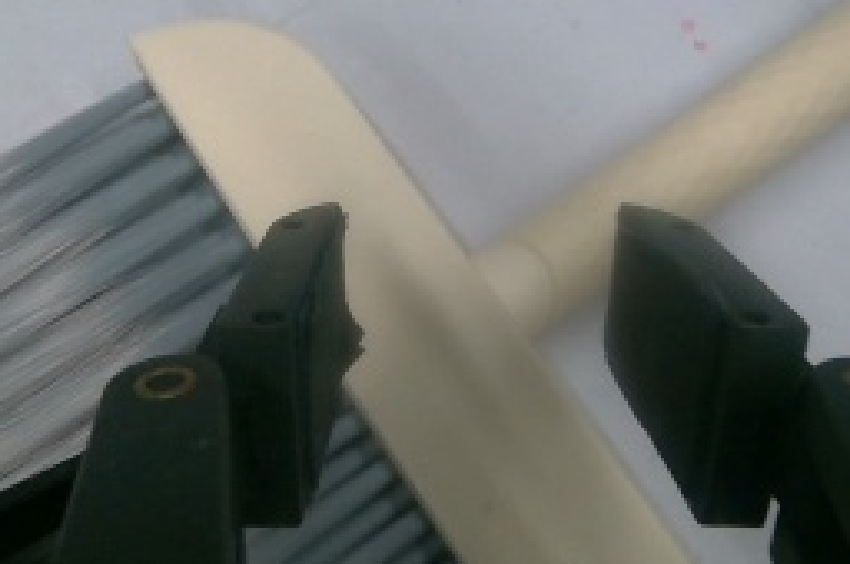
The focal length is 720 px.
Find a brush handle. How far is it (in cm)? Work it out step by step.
Pixel: (845, 61)
Endpoints: (711, 93), (765, 172)
Span in the image = √((765 - 711)² + (172 - 93)²) = 96 px
Physical span ≈ 2.2 cm
Depth = focal length × physical span / span in the image = 720 × 2.2 / 96 = 16.5 cm
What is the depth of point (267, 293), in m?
0.08
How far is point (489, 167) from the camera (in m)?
0.16
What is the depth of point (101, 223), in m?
0.14
